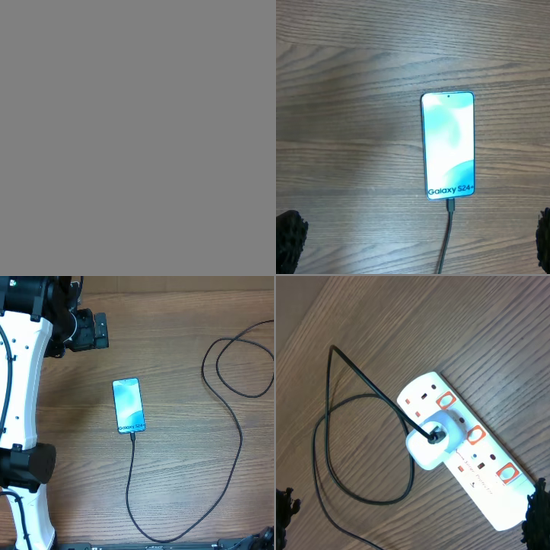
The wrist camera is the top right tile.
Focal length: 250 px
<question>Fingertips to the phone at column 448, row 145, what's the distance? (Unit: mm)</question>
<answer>Measured at the fingertips, my distance to the phone at column 448, row 145 is 265 millimetres.</answer>
